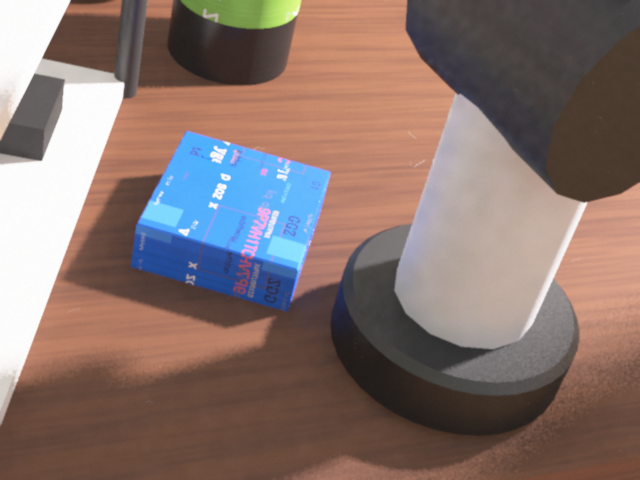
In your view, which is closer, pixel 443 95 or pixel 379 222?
pixel 379 222

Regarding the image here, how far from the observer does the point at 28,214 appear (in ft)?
1.821

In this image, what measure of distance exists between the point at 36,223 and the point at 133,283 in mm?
55

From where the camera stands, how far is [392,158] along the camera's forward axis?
671 mm

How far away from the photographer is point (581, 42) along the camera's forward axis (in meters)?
0.394

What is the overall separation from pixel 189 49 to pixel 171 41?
0.066 feet

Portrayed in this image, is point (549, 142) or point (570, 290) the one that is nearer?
point (549, 142)

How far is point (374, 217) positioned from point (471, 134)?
176 millimetres

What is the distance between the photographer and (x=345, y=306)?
1.715 ft

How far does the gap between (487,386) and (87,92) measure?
287 millimetres

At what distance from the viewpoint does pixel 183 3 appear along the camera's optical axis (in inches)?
26.68

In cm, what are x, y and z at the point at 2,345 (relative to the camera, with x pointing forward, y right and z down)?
(48.9, -13.5, 4.5)

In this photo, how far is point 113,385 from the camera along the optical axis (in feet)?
1.637

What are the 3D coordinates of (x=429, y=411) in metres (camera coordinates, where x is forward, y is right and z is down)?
(0.506, 0.048, 0.075)

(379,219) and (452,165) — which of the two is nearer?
(452,165)

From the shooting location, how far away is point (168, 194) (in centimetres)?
56.0

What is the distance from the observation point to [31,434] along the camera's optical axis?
470 millimetres
